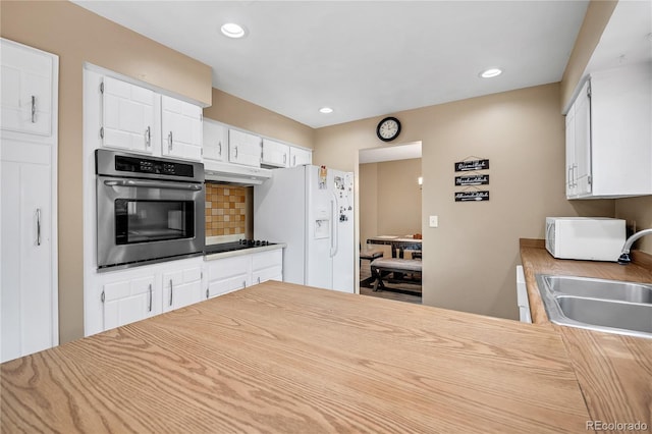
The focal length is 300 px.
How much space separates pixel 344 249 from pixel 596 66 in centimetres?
277

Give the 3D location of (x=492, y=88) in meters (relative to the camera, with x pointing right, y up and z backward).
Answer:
(1.61, 1.25, -2.88)

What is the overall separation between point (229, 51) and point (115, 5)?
71cm

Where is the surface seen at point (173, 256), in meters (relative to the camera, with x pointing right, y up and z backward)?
(-1.14, -0.29, -2.23)

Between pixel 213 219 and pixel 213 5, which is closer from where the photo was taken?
pixel 213 5

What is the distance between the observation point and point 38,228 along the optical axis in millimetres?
1592

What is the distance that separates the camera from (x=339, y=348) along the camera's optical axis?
634 mm

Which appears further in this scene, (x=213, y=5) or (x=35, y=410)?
(x=213, y=5)

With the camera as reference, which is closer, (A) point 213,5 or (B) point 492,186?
(A) point 213,5

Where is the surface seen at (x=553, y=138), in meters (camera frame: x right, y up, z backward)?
(2.12, 0.73, -2.76)

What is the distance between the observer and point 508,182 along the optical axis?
9.68ft

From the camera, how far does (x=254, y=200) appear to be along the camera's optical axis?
3605 mm

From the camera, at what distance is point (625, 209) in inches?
89.6

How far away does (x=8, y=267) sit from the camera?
1.50 meters

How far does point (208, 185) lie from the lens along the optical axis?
319 cm

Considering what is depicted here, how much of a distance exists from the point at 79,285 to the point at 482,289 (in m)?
3.36

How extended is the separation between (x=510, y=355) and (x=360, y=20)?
2001mm

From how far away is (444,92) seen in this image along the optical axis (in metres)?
2.98

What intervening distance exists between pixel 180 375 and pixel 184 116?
2200 millimetres

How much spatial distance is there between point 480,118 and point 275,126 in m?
2.26

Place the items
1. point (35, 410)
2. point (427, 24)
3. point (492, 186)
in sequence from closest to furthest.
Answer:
point (35, 410) → point (427, 24) → point (492, 186)

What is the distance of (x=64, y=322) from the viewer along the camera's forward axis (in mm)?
1698

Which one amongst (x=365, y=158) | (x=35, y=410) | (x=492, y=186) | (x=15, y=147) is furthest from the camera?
(x=365, y=158)
